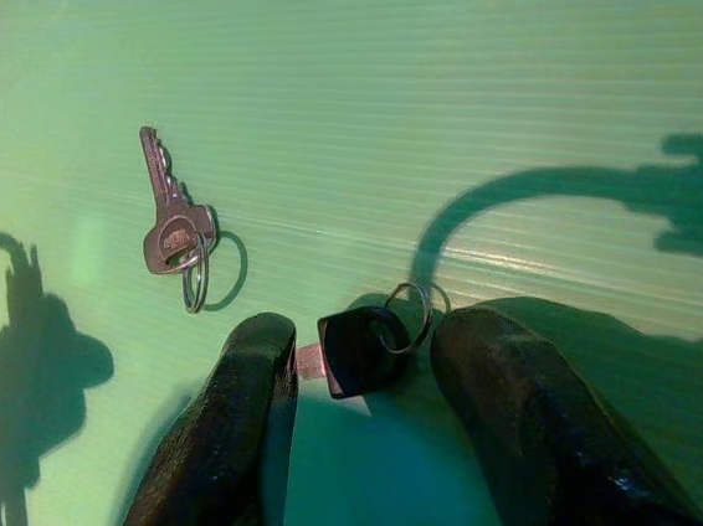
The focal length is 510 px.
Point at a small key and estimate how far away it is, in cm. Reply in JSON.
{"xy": [352, 356], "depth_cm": 11.0}
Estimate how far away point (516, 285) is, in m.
0.103
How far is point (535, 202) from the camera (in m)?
0.102
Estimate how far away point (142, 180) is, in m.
0.164
